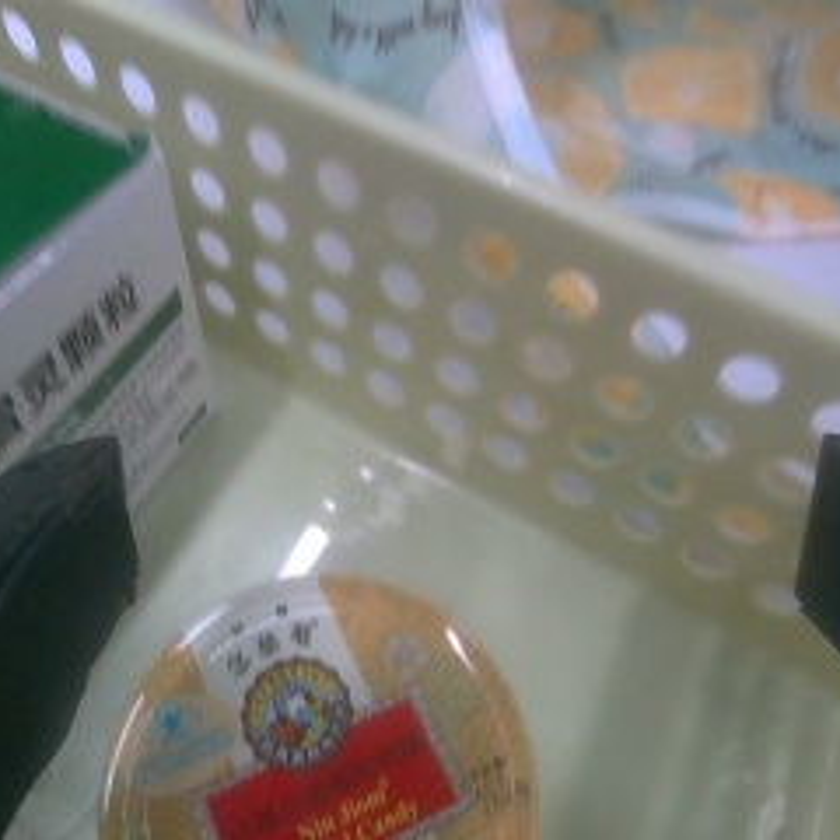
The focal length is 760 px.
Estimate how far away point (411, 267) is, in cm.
13.6
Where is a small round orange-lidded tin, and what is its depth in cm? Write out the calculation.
Pixel: (323, 726)
Edges: (134, 706), (512, 706)
Size in the image = 512 - 134 = 378 px
Actual size ≈ 6.3 cm
Depth = focal length × actual size / size in the image = 760 × 6.3 / 378 = 12.7 cm
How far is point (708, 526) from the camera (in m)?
0.142
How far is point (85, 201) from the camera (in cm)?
11.2
